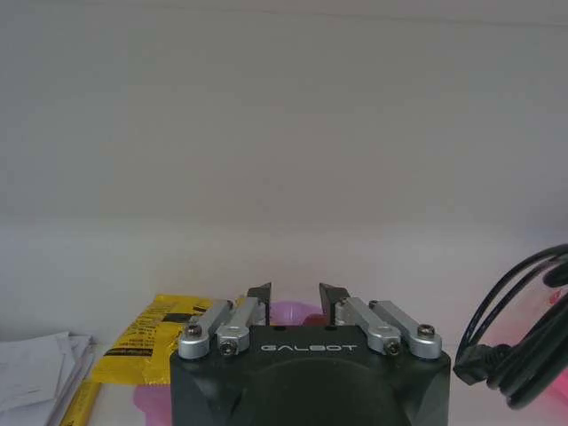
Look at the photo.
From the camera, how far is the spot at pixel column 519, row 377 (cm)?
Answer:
Around 10.8 cm
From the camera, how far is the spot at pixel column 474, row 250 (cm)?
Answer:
Around 43.4 cm
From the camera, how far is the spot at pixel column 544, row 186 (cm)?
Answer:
Around 42.0 cm
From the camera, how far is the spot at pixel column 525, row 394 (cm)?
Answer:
Around 11.1 cm
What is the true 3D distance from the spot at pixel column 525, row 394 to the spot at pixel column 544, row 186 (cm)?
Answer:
Around 40.6 cm
